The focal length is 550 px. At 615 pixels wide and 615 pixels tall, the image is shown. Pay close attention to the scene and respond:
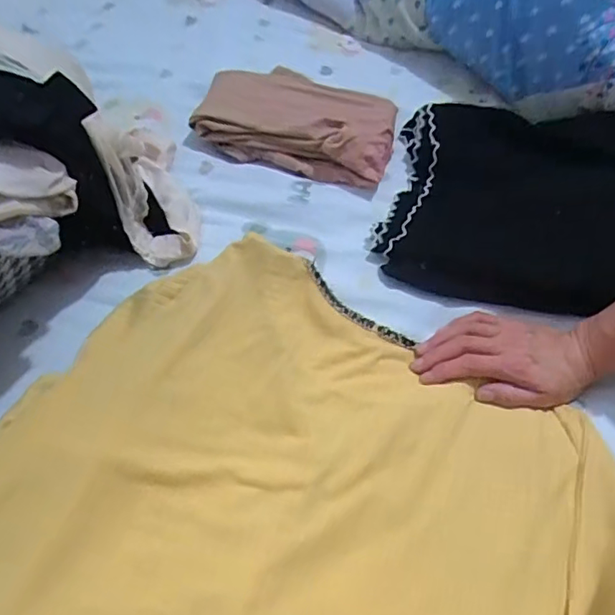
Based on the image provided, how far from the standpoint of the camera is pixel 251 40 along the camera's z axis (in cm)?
84.9

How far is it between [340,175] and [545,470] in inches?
15.52

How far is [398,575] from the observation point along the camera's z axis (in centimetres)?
41.9

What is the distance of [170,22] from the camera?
850 millimetres

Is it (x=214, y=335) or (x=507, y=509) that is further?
(x=214, y=335)

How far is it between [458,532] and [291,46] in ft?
2.435

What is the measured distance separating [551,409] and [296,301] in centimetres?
26.5

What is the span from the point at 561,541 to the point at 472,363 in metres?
0.166

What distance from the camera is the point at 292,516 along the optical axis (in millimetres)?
433

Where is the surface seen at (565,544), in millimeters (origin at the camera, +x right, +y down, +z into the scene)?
(205, 188, 440)

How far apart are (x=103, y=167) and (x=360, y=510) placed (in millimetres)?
379

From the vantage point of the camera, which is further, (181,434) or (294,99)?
(294,99)

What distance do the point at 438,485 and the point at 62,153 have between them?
0.419 meters

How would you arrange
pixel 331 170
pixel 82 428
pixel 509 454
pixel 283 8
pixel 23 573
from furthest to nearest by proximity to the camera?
pixel 283 8 → pixel 331 170 → pixel 509 454 → pixel 82 428 → pixel 23 573

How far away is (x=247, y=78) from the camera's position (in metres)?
0.719

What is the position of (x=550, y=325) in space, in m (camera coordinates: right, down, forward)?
(0.252, 0.019, 0.575)

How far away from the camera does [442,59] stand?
83.2 centimetres

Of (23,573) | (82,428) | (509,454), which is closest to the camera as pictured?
(23,573)

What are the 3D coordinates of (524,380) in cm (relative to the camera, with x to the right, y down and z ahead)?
(20.5, 6.9, 52.3)

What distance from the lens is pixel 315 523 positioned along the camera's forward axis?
1.411 ft

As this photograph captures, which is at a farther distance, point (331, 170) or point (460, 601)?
point (331, 170)

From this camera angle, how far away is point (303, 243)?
61.9 cm

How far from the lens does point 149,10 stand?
0.865m
